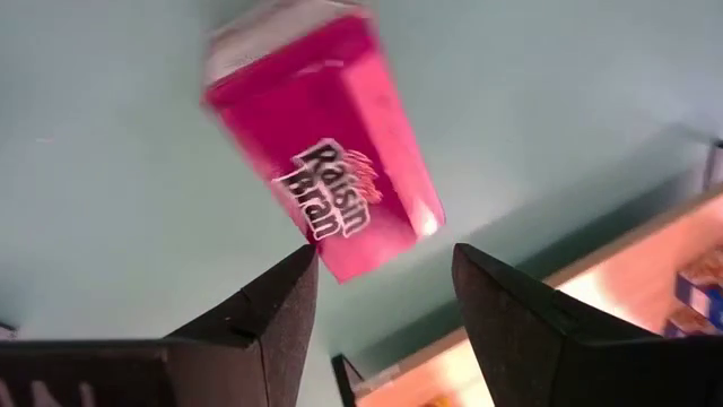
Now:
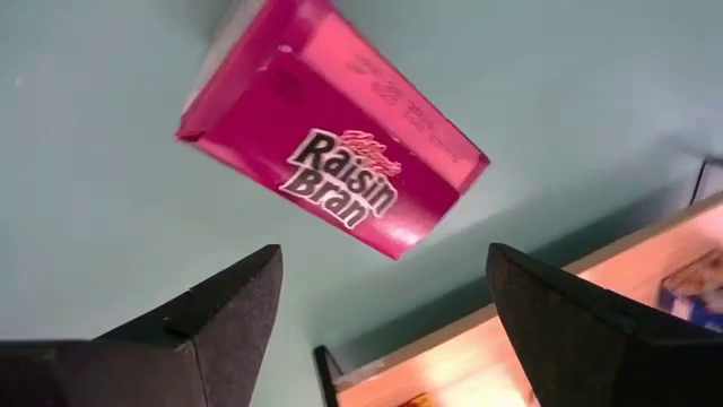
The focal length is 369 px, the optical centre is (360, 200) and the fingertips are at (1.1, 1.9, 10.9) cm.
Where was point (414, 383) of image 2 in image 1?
[430, 386]
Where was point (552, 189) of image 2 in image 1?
[553, 188]
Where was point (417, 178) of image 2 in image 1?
[390, 211]
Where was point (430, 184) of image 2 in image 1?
[398, 219]
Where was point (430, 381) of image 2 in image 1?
[447, 383]
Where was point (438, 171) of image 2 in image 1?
[406, 209]
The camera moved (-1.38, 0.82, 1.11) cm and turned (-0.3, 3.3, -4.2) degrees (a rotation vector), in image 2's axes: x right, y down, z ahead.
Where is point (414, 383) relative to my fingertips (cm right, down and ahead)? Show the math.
In image 1: (430, 386)
Lens distortion: small
With the camera's turn undone = (430, 386) rotated by (0.3, -3.3, 4.2) degrees = (395, 386)
Shift in x = 395 - 414 = -19 px
Pixels from centre = 395 - 360 = 35 px
Depth = (focal length * move right - pixels from centre * move ahead) / shift = (369 * (-1.38) - 35 * 1.11) / (-19) = (-509.22 - 38.85) / (-19) = -548.07 / (-19) = 28.8 cm
Right of the camera = (x - centre x) * depth / focal length = (414 - 360) * 28.8 / 369 = 4.2 cm
Down from the camera = (y - centre y) * depth / focal length = (383 - 200) * 28.8 / 369 = 14.3 cm
Offset = (right, down, depth) - fingertips = (4.2, 14.3, 28.8) - (1.1, 1.9, 10.9) = (3.1, 12.4, 17.9) cm
If I closed now, would that point be between the fingertips? no
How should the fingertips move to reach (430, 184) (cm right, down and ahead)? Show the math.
In image 1: (398, 219)
Lens distortion: small
With the camera's turn undone = (398, 219) rotated by (0.3, -3.3, 4.2) degrees = (375, 219)
Shift in x = 375 - 430 = -55 px
Pixels from centre = 375 - 360 = 15 px
Depth = (focal length * move right - pixels from centre * move ahead) / shift = (369 * (-1.38) - 15 * 1.11) / (-55) = (-509.22 - 16.65) / (-55) = -525.87 / (-55) = 9.6 cm
Right of the camera = (x - centre x) * depth / focal length = (430 - 360) * 9.6 / 369 = 1.8 cm
Down from the camera = (y - centre y) * depth / focal length = (184 - 200) * 9.6 / 369 = -0.4 cm
Offset = (right, down, depth) - fingertips = (1.8, -0.4, 9.6) - (1.1, 1.9, 10.9) = (0.7, -2.3, -1.3) cm
If I closed now, would that point be between the fingertips? no
